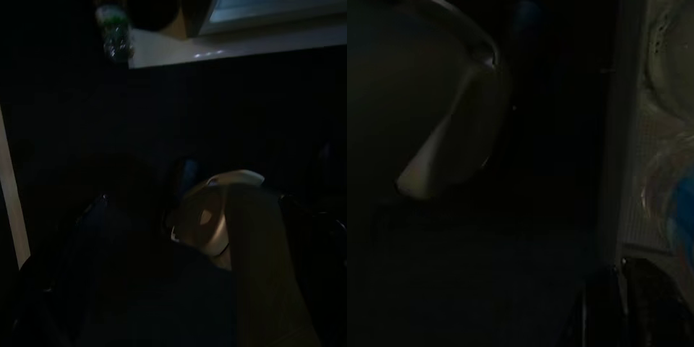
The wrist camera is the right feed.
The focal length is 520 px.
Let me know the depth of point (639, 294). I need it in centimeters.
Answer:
8.8 centimeters.
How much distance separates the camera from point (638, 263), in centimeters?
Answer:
9.9 centimeters.
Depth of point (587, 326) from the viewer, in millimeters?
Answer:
82 millimeters.
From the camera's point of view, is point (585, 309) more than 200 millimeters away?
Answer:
Nope.
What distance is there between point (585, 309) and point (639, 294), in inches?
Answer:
0.4 inches.
